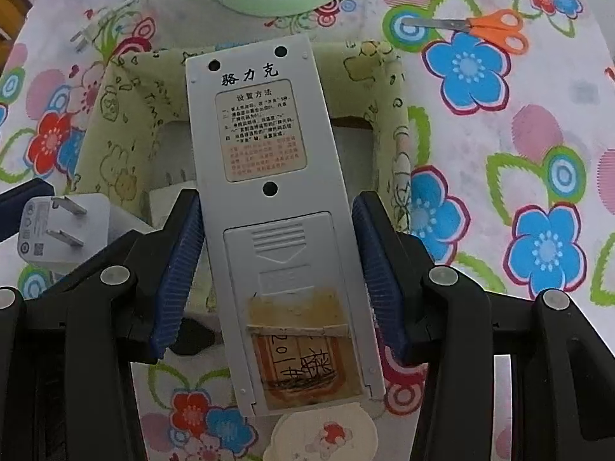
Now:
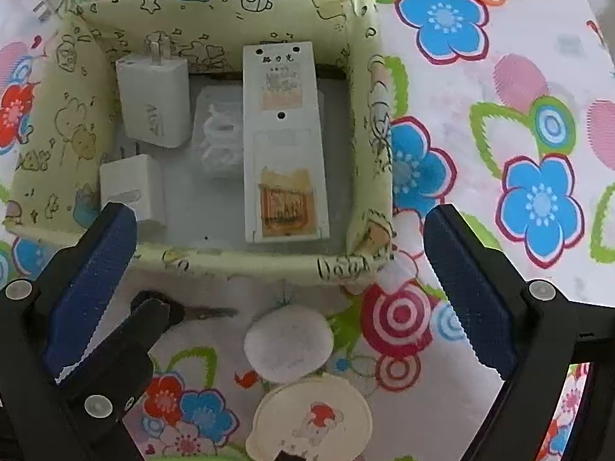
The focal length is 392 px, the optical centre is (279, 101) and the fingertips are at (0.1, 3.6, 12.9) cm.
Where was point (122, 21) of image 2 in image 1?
[162, 73]
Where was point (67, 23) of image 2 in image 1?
[108, 71]
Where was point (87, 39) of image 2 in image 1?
[127, 87]
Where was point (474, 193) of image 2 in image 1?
[486, 239]
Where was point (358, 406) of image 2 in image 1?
[366, 427]
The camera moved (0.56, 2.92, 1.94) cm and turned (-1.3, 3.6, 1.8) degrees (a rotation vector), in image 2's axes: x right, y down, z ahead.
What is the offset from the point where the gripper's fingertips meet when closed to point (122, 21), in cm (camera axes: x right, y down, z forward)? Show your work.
In image 1: (162, 73)
Lens distortion: too large to triangulate
Depth by eye ≈ 23.7 cm
Right of the camera ≈ -10.2 cm
Down from the camera ≈ -5.2 cm
From the fingertips = (right, down, depth) - fingertips = (-10.2, -5.2, 23.7) - (0.1, 3.6, 12.9) = (-10.3, -8.8, 10.8) cm
If I closed now, would that point be between the fingertips? no
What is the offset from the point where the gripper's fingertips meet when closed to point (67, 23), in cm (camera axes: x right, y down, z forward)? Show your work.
In image 1: (108, 71)
Lens distortion: too large to triangulate
Depth by eye ≈ 22.8 cm
Right of the camera ≈ -14.0 cm
Down from the camera ≈ -5.2 cm
From the fingertips = (right, down, depth) - fingertips = (-14.0, -5.2, 22.8) - (0.1, 3.6, 12.9) = (-14.1, -8.8, 9.9) cm
If I closed now, would that point be between the fingertips? no
